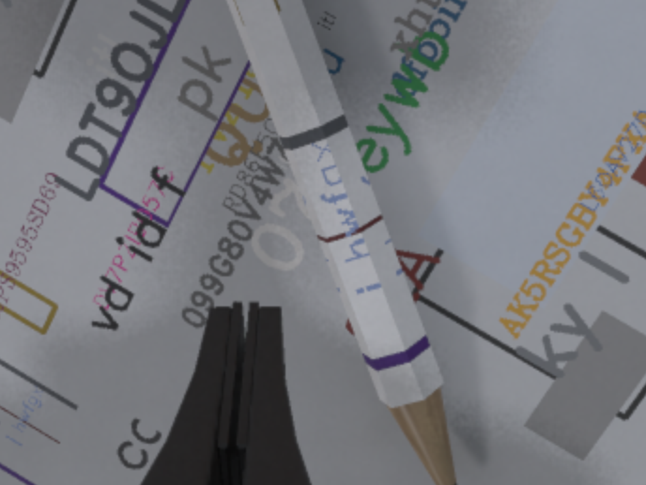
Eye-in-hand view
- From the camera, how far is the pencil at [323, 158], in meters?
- 0.141m.
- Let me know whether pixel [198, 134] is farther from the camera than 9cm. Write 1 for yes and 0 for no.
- 1
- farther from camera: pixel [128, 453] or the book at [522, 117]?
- Pixel [128, 453] is the farther one.
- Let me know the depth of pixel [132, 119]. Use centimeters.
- 15.4cm.
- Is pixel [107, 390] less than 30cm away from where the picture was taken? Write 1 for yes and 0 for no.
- 1
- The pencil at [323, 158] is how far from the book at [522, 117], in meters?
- About 0.025m apart.
